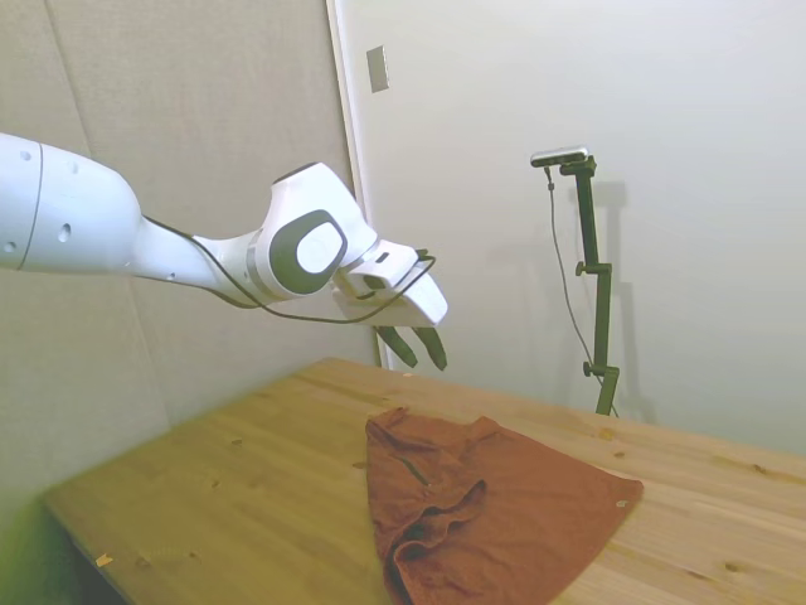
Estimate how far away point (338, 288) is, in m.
0.745
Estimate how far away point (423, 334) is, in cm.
69.6
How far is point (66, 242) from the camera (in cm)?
41.3
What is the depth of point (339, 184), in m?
0.620
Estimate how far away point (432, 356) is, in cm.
72.1
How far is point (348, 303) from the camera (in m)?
0.758
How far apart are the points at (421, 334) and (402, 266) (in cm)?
12.1
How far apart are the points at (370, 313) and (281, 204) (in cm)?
21.6
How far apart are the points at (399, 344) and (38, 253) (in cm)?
47.2
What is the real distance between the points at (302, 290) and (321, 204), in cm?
10.7
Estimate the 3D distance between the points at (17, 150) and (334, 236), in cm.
29.9
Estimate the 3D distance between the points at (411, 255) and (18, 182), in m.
0.396
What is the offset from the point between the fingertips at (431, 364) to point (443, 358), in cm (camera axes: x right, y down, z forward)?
1.6, -1.4, -3.5
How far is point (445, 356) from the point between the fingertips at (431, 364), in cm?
4.2
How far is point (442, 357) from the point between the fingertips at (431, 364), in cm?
4.3
